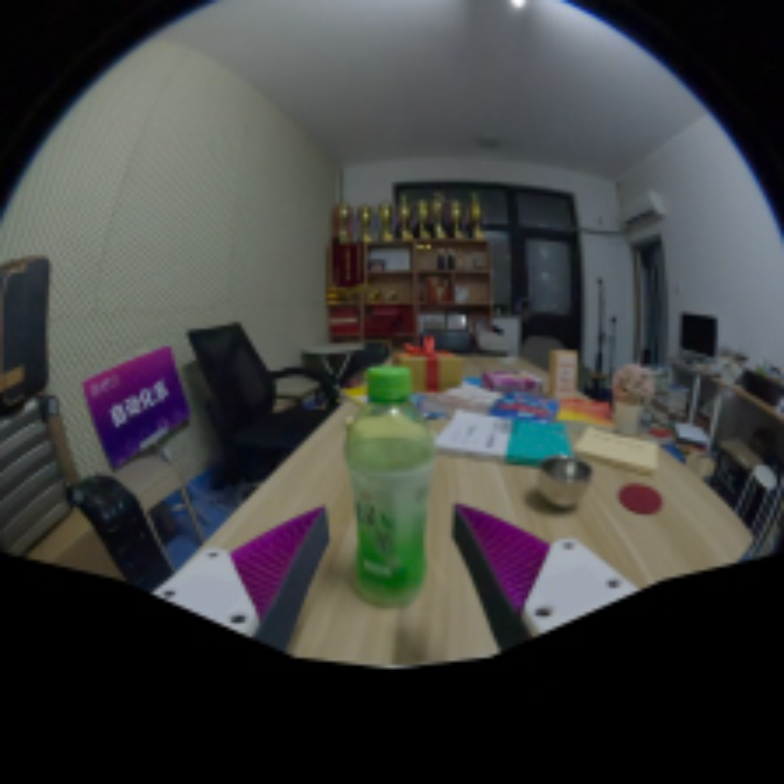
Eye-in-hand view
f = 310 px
versus the purple sign, the green translucent plastic bottle in camera depth: closer
Moving the purple sign over to the small metal bowl at (561, 481) requires a horizontal shift in the frame to the right.
Since the green translucent plastic bottle won't move, the small metal bowl at (561, 481) must go to the left in the image to meet it.
the small metal bowl at (561, 481) is the destination; in depth from the camera, the purple sign goes closer
